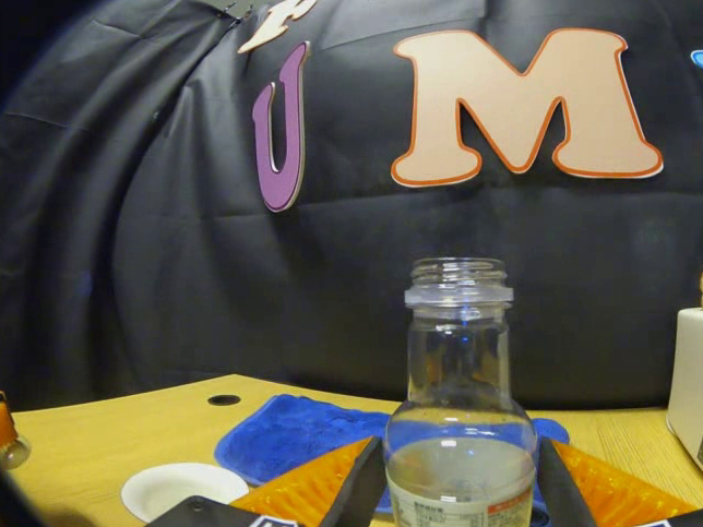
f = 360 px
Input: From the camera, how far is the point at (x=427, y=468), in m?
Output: It's about 0.098 m away.
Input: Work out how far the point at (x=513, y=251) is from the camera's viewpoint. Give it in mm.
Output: Somewhere near 382 mm.
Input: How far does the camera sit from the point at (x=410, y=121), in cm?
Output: The point at (x=410, y=121) sits about 46.3 cm away.
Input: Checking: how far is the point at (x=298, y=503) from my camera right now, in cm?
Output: Maybe 9.0 cm.
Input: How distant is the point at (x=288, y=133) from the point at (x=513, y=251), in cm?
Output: It's about 39.3 cm.
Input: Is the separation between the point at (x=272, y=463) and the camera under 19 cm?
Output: no
